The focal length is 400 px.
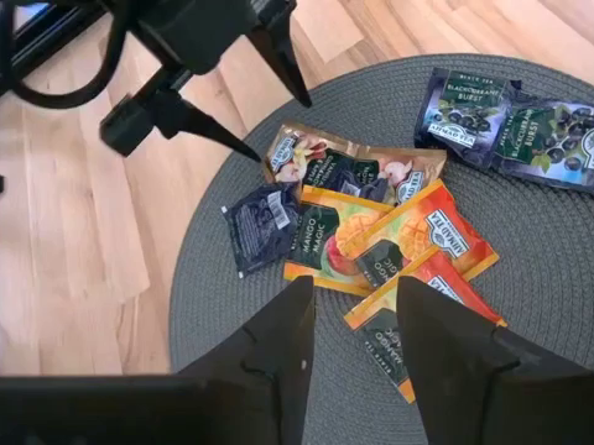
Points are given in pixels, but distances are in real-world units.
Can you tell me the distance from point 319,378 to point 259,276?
0.091 m

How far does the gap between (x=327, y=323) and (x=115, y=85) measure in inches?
15.43

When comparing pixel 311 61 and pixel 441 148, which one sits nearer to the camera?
pixel 441 148

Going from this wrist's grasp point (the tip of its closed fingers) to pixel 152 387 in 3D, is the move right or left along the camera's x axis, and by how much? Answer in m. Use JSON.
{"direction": "left", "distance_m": 0.030}

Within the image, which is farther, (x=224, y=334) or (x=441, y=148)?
(x=224, y=334)

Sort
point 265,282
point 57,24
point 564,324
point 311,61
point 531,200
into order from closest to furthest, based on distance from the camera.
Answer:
1. point 564,324
2. point 531,200
3. point 265,282
4. point 311,61
5. point 57,24

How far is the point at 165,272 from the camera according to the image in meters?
0.357

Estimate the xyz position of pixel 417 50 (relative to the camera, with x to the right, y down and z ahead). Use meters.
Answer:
(0.099, -0.142, 0.324)

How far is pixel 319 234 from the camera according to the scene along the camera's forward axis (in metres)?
0.274

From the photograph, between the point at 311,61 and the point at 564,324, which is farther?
the point at 311,61

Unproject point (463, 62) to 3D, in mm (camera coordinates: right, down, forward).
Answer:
(129, -124, 302)

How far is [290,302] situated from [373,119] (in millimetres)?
262

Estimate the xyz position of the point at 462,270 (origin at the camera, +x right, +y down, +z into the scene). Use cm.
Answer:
(10.4, 3.0, 24.5)

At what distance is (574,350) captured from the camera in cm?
21.2

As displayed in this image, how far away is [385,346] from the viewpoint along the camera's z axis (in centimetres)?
24.6

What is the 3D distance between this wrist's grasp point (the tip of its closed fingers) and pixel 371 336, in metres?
0.154

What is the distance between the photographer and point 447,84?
0.296m

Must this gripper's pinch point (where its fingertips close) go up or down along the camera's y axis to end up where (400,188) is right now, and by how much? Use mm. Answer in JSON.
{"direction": "up", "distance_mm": 42}

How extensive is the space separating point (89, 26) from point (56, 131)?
0.541ft

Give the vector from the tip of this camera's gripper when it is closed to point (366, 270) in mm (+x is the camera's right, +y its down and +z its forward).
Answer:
(29, 12, 151)

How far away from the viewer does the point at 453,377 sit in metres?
0.072

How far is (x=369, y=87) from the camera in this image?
1.085 ft

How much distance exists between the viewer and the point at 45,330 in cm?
39.6

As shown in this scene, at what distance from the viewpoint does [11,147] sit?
537mm

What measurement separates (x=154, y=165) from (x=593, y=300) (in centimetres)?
38.1

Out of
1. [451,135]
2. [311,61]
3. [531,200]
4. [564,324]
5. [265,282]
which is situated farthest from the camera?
[311,61]

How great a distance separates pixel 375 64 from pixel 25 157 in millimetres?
445
